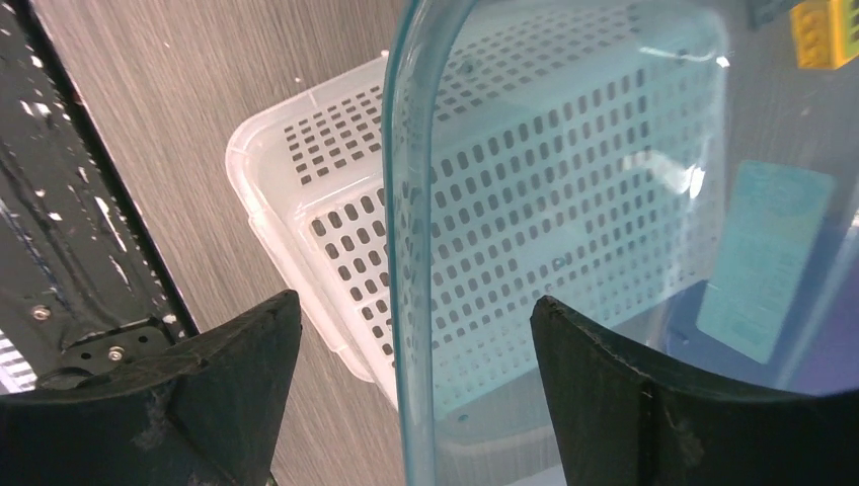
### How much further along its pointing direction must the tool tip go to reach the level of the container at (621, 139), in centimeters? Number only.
13.6

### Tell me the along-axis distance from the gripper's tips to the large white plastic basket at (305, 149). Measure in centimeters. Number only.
12.7

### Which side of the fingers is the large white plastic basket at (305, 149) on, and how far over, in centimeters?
6.6 left

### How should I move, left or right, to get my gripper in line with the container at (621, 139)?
right

